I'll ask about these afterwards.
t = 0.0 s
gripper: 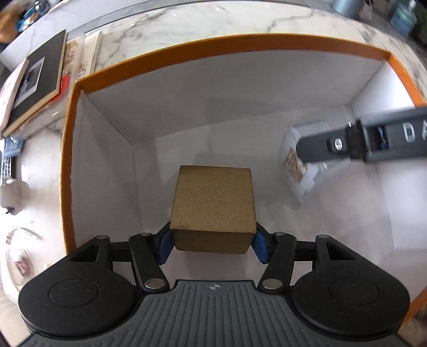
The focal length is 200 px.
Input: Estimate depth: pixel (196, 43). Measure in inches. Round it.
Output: 4
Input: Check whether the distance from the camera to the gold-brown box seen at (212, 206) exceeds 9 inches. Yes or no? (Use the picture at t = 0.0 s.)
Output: No.
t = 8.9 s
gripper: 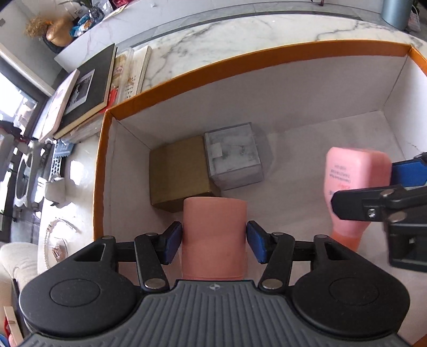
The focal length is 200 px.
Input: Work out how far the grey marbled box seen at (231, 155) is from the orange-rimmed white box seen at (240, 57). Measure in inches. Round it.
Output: 3
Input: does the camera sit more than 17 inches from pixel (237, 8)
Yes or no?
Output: Yes.
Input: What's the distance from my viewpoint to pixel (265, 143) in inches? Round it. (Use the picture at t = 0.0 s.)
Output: 8
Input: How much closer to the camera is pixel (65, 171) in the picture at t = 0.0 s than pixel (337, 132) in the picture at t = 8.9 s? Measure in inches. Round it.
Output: 4
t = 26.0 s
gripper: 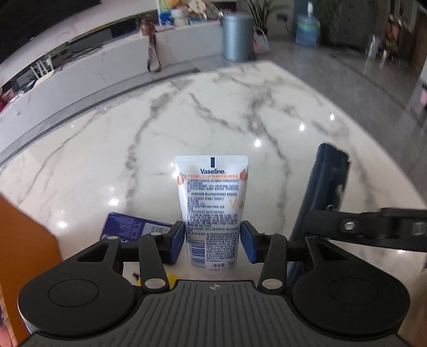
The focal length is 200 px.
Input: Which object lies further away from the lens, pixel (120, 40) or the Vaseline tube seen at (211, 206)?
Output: pixel (120, 40)
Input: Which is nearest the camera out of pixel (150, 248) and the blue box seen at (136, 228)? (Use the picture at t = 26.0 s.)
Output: pixel (150, 248)
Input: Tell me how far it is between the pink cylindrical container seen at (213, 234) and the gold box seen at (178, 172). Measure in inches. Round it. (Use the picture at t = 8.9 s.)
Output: 3
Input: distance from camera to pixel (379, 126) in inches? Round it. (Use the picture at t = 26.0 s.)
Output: 36
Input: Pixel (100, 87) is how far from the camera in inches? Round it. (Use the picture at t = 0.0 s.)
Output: 4
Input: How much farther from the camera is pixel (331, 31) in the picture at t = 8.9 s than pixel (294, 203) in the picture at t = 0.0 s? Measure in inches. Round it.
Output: 2
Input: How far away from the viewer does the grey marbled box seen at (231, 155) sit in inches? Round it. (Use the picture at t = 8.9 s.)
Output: 7
